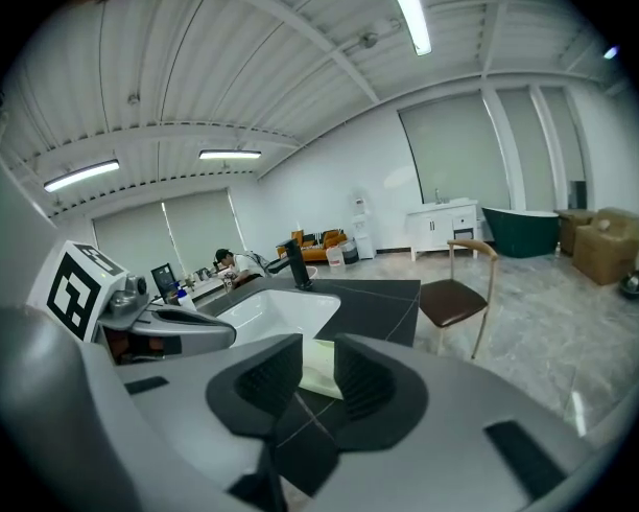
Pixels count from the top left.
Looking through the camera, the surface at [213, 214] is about 3.38 meters away.
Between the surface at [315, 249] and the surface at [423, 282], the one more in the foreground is the surface at [423, 282].
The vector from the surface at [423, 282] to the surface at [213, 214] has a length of 4.40 meters.
